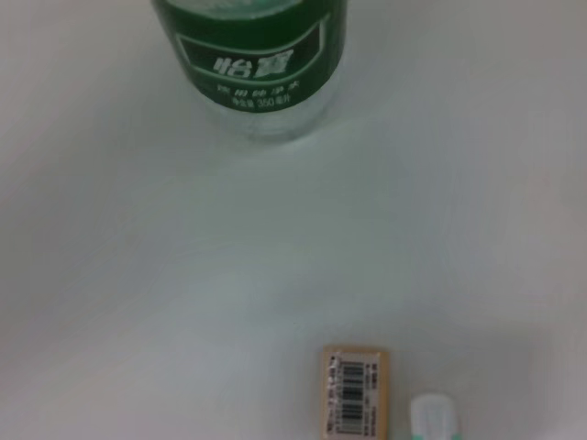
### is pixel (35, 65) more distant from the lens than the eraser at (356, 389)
Yep

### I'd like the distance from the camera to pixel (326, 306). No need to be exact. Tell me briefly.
Looking through the camera, pixel (326, 306) is about 20 cm away.

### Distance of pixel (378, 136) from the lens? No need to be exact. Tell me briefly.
From the viewpoint of this photo, pixel (378, 136) is 22 cm away.

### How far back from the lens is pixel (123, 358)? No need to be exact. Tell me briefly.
Relative to the camera, pixel (123, 358) sits at a depth of 20 cm.

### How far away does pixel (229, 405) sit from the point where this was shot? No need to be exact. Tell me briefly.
Pixel (229, 405) appears at a camera distance of 19 cm.

